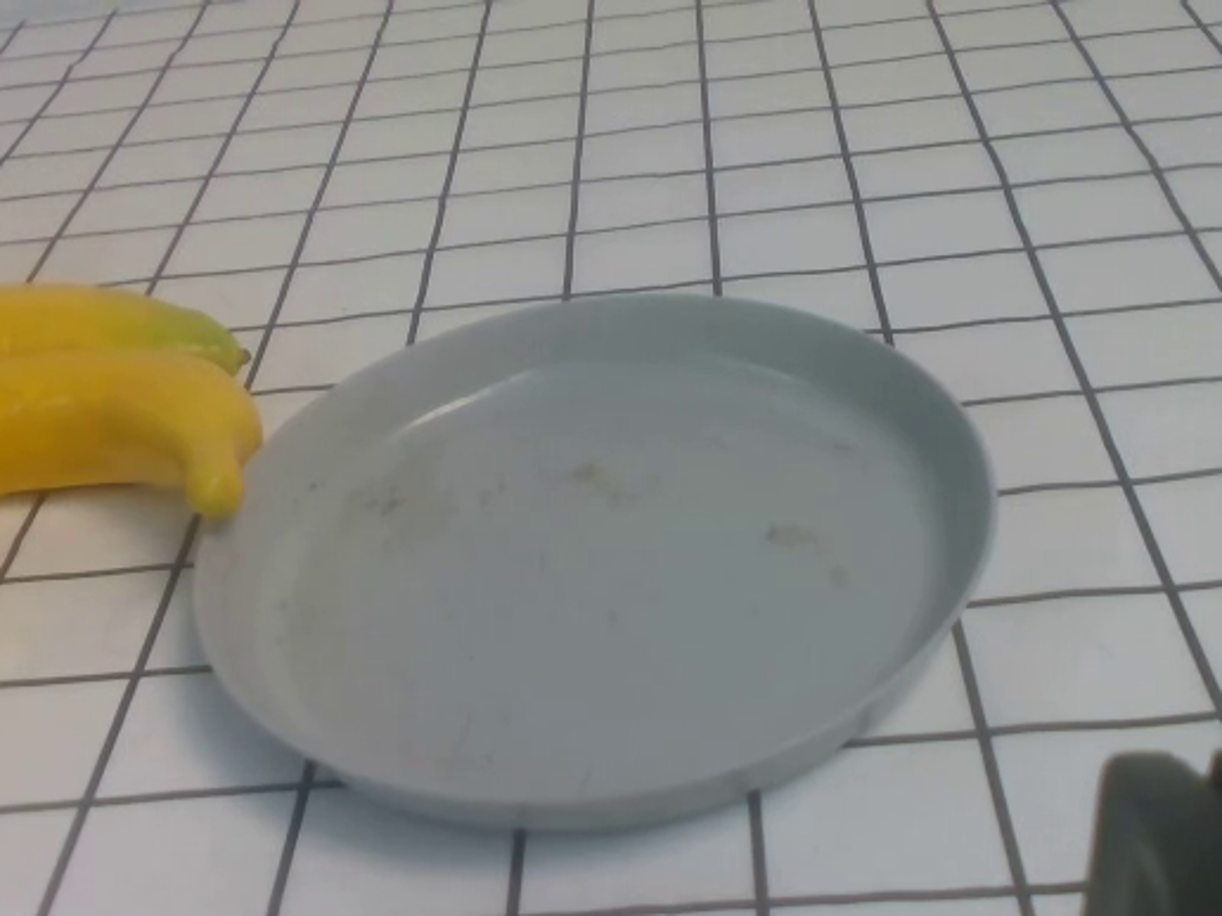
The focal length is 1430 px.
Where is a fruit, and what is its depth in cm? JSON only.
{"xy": [8, 424], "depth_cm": 38.8}
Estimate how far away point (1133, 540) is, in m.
0.343
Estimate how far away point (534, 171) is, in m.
0.538
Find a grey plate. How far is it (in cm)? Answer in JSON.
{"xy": [597, 562], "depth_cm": 35.7}
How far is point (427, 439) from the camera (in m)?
0.405
